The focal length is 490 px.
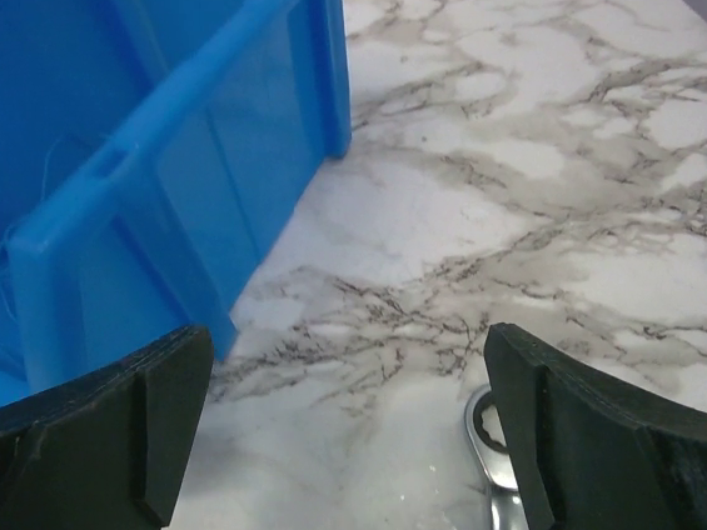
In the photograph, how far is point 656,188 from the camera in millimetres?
261

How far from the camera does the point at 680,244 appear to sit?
0.239m

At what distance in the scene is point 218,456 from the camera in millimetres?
195

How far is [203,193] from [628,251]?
0.658ft

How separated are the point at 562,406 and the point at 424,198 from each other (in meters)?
0.185

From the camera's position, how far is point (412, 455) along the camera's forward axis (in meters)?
0.190

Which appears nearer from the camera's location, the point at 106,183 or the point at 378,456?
the point at 106,183

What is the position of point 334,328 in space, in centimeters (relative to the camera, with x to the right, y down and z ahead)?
(-0.8, 2.9, 22.5)

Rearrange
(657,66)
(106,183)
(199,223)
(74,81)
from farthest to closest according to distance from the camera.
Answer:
(657,66) → (74,81) → (199,223) → (106,183)

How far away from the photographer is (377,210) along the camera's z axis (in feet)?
0.869

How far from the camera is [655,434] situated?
6.6 cm

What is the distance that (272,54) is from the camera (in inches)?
7.64

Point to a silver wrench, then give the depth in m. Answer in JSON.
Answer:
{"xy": [496, 465], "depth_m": 0.177}

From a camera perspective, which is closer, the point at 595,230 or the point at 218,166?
the point at 218,166

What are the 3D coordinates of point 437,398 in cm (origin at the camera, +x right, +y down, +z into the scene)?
(3.5, 5.5, 20.2)

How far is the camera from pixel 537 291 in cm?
22.8

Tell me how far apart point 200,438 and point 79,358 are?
3.18 inches

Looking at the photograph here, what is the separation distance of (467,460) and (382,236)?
116 millimetres
